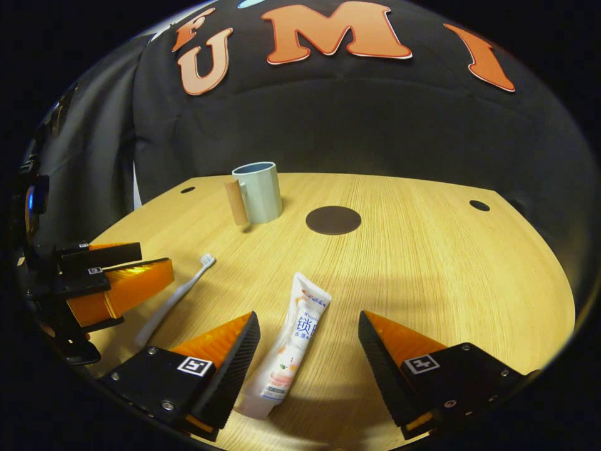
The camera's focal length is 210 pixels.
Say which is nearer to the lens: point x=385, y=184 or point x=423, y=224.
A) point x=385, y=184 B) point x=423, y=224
B) point x=423, y=224
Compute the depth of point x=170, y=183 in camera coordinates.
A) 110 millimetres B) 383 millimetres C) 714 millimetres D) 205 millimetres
C) 714 millimetres
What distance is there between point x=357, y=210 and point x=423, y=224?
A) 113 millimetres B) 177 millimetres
A) 113 millimetres
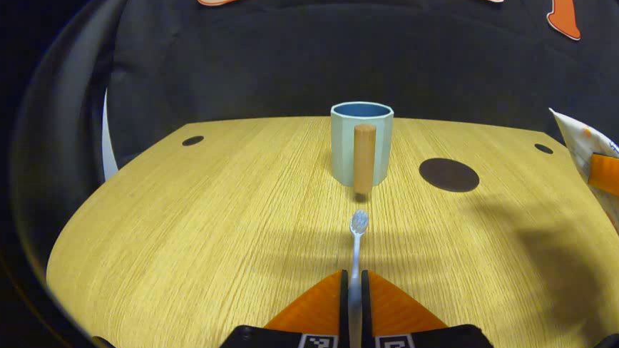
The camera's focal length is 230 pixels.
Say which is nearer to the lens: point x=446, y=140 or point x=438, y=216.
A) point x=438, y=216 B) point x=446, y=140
A) point x=438, y=216
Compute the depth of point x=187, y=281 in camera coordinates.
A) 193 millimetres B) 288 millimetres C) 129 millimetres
A) 193 millimetres
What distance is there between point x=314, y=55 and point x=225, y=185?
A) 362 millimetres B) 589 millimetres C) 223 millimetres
A) 362 millimetres
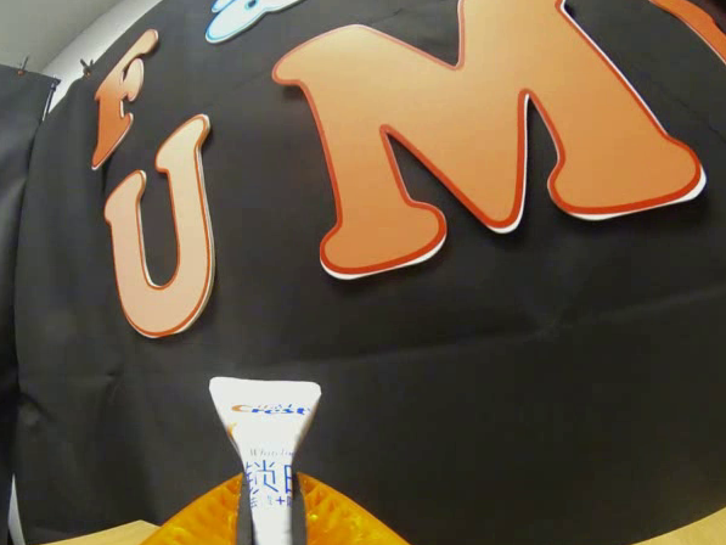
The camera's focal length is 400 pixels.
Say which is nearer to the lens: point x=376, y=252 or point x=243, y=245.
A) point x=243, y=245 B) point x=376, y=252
B) point x=376, y=252
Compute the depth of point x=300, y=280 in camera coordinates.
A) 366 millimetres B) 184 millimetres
A) 366 millimetres
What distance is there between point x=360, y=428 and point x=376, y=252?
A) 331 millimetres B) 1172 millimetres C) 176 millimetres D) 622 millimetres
C) 176 millimetres
